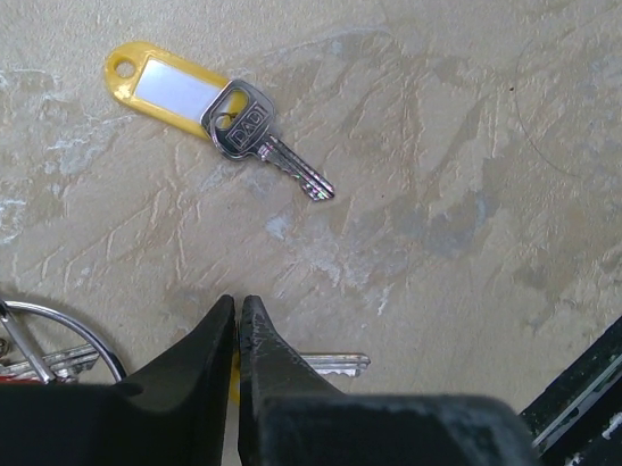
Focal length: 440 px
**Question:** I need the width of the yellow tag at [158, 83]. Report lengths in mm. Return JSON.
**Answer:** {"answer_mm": 22}

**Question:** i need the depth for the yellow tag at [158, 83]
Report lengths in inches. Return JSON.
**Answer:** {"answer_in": 5.7}

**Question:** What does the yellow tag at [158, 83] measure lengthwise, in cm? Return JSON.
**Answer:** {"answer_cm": 3.6}

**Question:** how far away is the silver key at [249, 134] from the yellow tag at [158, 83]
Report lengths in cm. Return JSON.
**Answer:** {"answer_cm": 3.4}

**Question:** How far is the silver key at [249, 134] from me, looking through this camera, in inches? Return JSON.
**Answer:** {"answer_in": 5.9}

